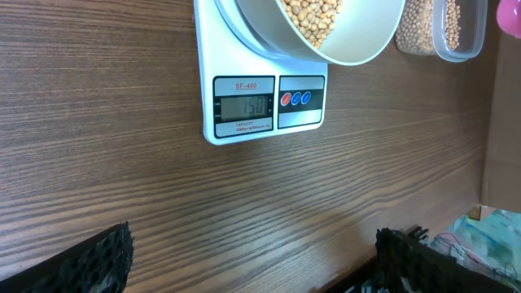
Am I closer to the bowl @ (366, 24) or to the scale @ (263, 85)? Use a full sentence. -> Relative to the fingertips, the closer of the bowl @ (366, 24) and the scale @ (263, 85) is the scale.
